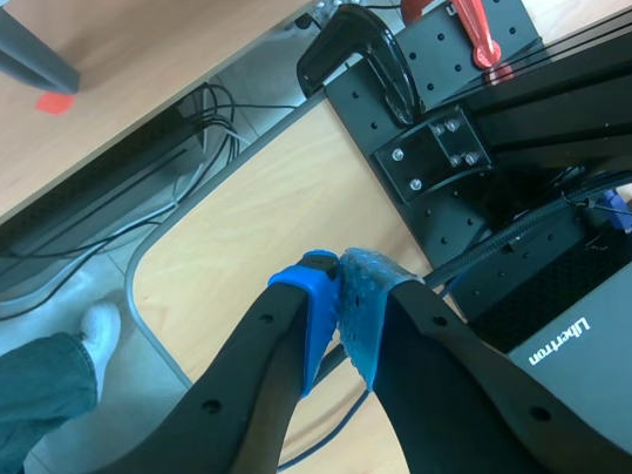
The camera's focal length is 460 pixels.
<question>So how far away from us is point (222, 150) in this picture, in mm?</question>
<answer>About 1027mm.</answer>
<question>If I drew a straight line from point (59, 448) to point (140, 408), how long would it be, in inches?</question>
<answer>The distance is about 8.3in.</answer>
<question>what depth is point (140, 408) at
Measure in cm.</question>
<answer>Around 107.2cm.</answer>
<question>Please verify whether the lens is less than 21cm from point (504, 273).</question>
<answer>no</answer>
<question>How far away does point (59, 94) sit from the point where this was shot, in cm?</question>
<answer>Somewhere near 36.4cm.</answer>
